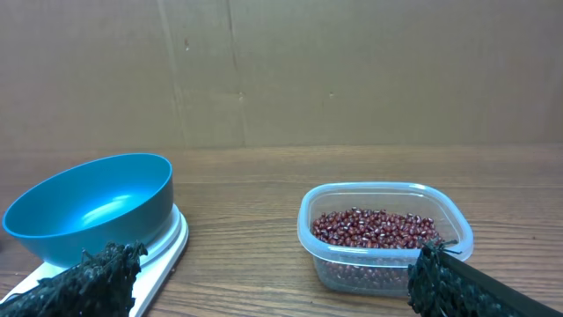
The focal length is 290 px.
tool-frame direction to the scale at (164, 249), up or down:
down
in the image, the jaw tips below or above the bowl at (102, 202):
below
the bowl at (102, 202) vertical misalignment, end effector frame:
down 146 mm
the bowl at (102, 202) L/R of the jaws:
left
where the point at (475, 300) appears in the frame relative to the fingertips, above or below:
below
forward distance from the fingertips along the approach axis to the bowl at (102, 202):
252 mm
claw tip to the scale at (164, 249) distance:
277 mm
